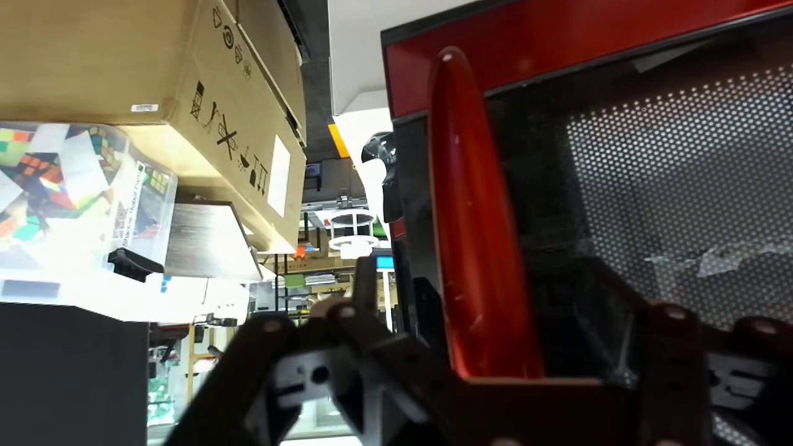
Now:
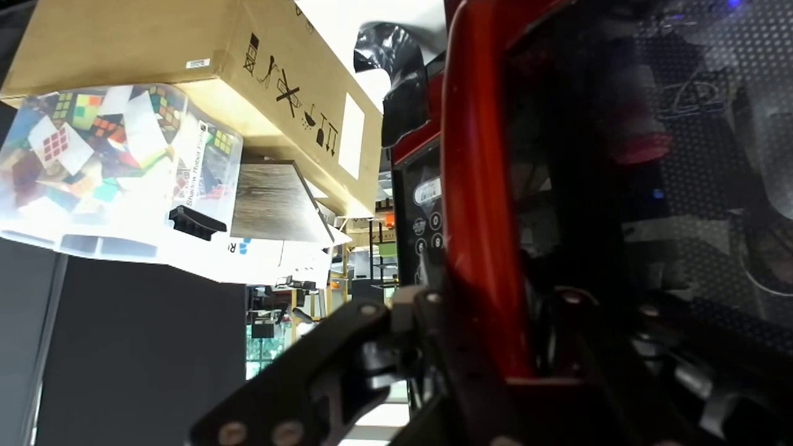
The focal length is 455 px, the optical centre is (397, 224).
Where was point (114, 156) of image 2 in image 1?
[43, 195]
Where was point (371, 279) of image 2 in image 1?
[275, 311]
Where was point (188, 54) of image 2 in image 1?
[131, 97]
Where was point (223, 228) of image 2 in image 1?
[160, 269]
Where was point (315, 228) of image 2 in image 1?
[245, 265]
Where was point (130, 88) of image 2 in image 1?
[66, 126]
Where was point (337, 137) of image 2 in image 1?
[267, 177]
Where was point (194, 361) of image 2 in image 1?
[91, 409]
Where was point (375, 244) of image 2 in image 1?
[281, 275]
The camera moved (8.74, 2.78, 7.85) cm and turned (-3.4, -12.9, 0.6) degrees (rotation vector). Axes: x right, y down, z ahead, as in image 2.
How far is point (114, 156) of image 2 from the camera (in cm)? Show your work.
Match in image 1: (43, 195)
Lens distortion: small
Corrected for the turn = (43, 195) rotated by (3.4, 12.9, -0.6) degrees = (183, 176)
Shift in x = 183 - 114 = 69 px
Pixels from centre = 183 - 397 = -214 px
Depth = (focal length · move right - pixels from centre · move ahead) / shift = (455 · 8.74 - (-214) · 7.85) / 69 = (3976.7 - (-1679.9)) / 69 = 5656.6 / 69 = 82.0 cm
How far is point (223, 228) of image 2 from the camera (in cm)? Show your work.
Match in image 1: (160, 269)
Lens distortion: small
Corrected for the turn = (160, 269) rotated by (3.4, 12.9, -0.6) degrees = (279, 241)
Shift in x = 279 - 223 = 56 px
Pixels from centre = 279 - 397 = -118 px
Depth = (focal length · move right - pixels from centre · move ahead) / shift = (455 · 8.74 - (-118) · 7.85) / 56 = (3976.7 - (-926.3)) / 56 = 4903 / 56 = 87.6 cm
